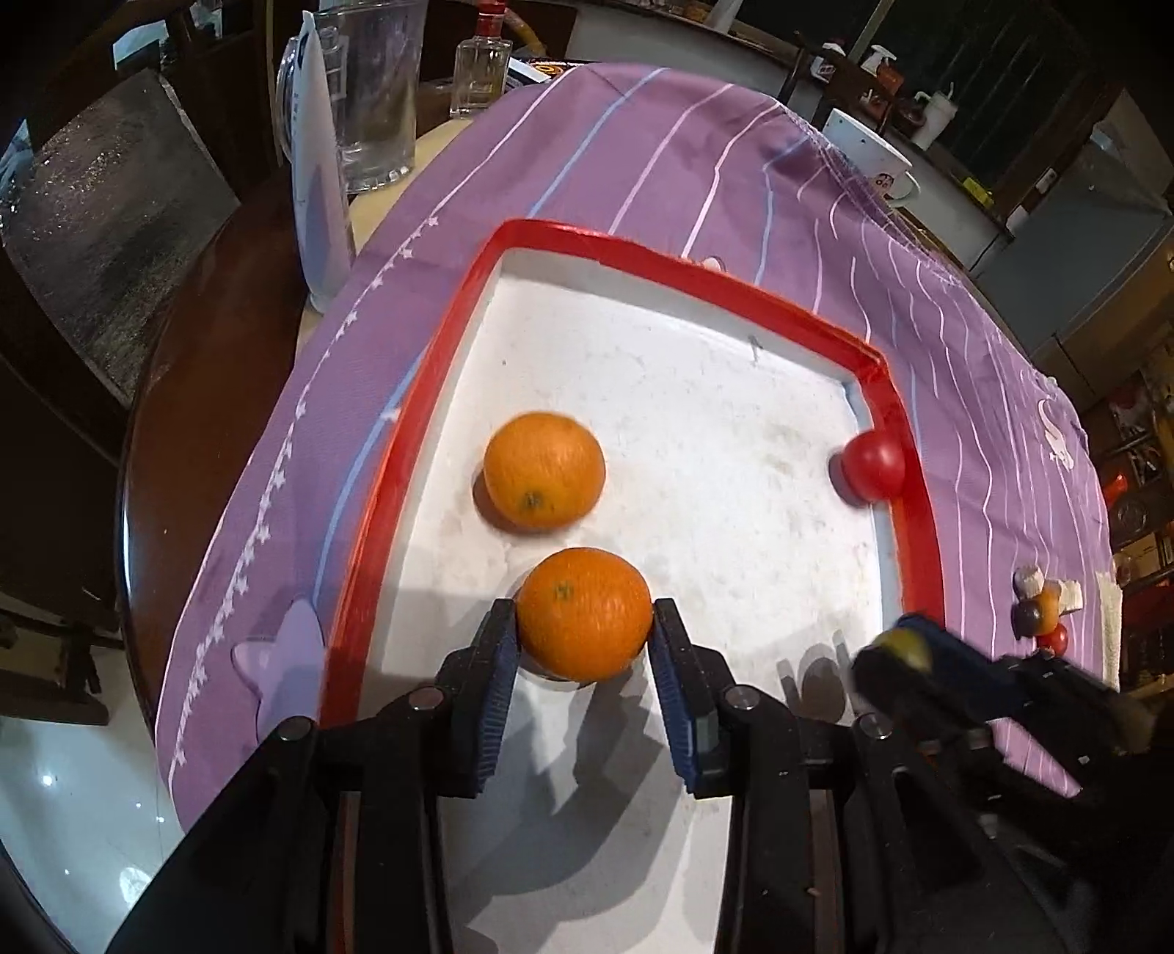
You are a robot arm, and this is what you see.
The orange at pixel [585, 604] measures 0.034 m across.
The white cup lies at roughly 0.277 m from the camera.
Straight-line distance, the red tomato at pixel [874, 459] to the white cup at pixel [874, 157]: 0.371 m.
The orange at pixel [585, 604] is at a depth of 0.106 m.
